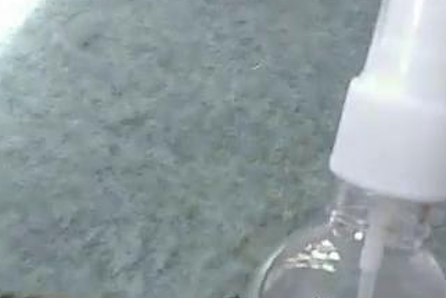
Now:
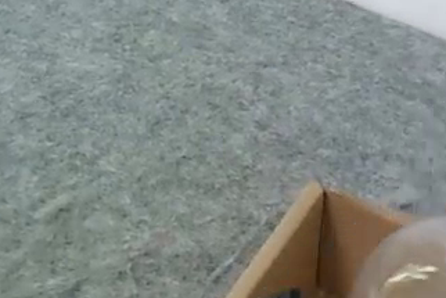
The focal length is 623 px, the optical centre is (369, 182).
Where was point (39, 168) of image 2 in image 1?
hidden
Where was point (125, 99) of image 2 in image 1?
hidden
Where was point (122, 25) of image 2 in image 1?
hidden
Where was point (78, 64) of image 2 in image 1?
hidden
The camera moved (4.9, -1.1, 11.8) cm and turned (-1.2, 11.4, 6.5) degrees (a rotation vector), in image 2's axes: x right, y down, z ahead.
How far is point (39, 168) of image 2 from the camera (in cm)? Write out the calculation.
In image 1: hidden, so can't triangulate
Depth ≈ 22.9 cm
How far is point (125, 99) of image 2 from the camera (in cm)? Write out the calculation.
In image 1: hidden, so can't triangulate
Depth ≈ 25.5 cm
